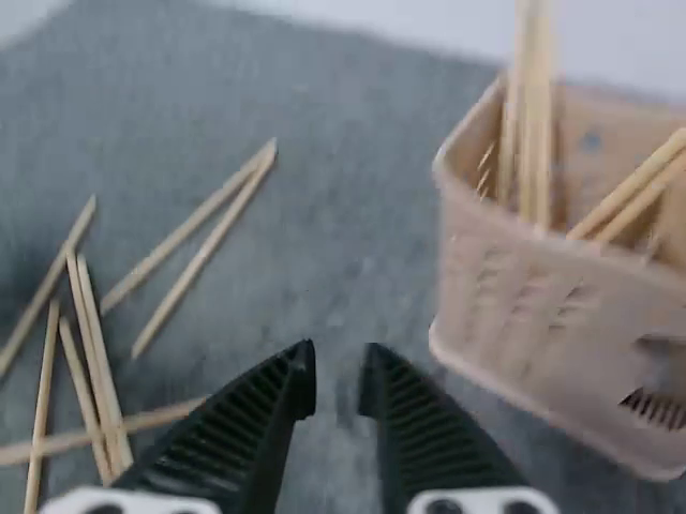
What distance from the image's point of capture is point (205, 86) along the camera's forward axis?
0.419 metres

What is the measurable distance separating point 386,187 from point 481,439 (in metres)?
0.261

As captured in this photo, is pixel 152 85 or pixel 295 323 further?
pixel 152 85

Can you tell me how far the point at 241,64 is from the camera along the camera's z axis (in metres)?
0.427

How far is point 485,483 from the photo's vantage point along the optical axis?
79 mm

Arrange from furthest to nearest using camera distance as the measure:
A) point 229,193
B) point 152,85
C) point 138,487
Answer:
point 152,85
point 229,193
point 138,487

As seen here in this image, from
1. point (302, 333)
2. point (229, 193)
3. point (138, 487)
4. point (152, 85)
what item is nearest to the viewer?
point (138, 487)

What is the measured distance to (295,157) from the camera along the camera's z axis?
36.2cm

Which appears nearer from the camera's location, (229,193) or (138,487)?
(138,487)

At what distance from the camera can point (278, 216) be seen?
1.108 feet

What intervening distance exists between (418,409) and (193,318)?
0.236 metres

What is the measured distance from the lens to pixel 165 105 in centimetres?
41.4

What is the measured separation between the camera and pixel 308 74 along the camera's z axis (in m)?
0.408

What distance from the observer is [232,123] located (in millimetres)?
391

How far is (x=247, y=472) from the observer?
0.083 metres

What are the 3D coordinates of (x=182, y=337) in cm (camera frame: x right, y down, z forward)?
(-9.7, 5.3, 30.4)

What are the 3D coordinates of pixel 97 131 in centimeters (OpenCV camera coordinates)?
(-20.3, -10.2, 41.1)

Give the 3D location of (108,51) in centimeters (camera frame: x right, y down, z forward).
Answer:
(-21.7, -19.0, 46.2)

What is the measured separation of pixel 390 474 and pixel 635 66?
411mm

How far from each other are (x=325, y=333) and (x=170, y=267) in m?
0.120

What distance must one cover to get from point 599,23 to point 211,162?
318 millimetres

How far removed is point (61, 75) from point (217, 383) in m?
0.352
